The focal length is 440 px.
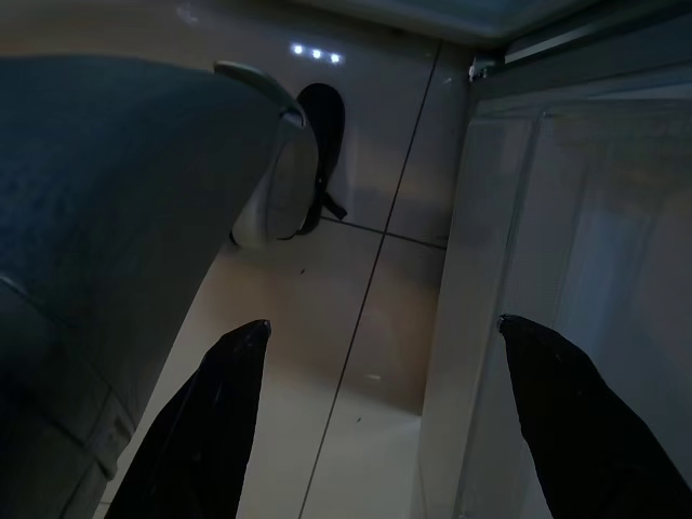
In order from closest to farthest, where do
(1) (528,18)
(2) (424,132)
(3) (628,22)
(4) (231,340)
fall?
1. (4) (231,340)
2. (3) (628,22)
3. (1) (528,18)
4. (2) (424,132)

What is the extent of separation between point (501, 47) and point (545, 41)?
0.12m

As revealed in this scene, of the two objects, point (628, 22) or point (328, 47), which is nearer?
point (628, 22)

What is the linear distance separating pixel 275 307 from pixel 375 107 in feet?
1.04

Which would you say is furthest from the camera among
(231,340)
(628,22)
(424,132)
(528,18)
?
(424,132)

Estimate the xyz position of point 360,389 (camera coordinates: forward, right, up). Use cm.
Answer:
(67.8, 2.2, -20.9)

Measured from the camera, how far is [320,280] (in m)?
0.64

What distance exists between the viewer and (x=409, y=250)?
628mm

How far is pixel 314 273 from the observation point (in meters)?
0.64

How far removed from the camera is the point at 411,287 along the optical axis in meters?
0.64

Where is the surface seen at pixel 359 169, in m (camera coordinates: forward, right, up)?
(0.598, 0.018, 0.116)

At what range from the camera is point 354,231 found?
2.041 ft

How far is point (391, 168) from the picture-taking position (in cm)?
59.7

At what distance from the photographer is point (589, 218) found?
0.949 ft

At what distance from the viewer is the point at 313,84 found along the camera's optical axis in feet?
1.83

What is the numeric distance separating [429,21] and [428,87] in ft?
0.31

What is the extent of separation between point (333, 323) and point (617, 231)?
0.44 m

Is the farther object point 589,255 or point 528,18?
point 528,18

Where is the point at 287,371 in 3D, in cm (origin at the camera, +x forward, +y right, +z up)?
(67.3, -9.1, -18.0)

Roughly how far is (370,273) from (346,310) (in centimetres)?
6.8

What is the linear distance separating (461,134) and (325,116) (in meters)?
0.18

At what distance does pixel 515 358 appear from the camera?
0.339 feet

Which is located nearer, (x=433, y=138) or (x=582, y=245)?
(x=582, y=245)
